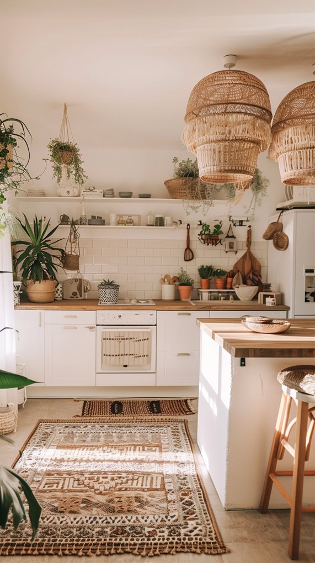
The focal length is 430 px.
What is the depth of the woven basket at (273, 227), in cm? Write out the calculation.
Endpoints: (281, 211), (264, 239)
Actual size ≈ 36.9 cm
Size in the image = √((281 − 264)² + (239 − 211)²) = 33 px
Distance from the camera = focal length × actual size / size in the image = 430 × 36.9 / 33 = 480.8 cm
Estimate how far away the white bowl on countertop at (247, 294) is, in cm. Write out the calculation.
Endpoints: (234, 289), (258, 289)
Actual size ≈ 27.6 cm
Size in the image = 258 − 234 = 24 px
Distance from the camera = focal length × actual size / size in the image = 430 × 27.6 / 24 = 494.5 cm
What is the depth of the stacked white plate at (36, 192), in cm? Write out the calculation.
Endpoints: (27, 193), (45, 193)
Actual size ≈ 21.2 cm
Size in the image = 45 − 27 = 18 px
Distance from the camera = focal length × actual size / size in the image = 430 × 21.2 / 18 = 506.4 cm
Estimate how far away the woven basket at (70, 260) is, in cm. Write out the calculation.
Endpoints: (70, 253), (70, 270)
Actual size ≈ 20.2 cm
Size in the image = 270 − 253 = 17 px
Distance from the camera = focal length × actual size / size in the image = 430 × 20.2 / 17 = 510.9 cm
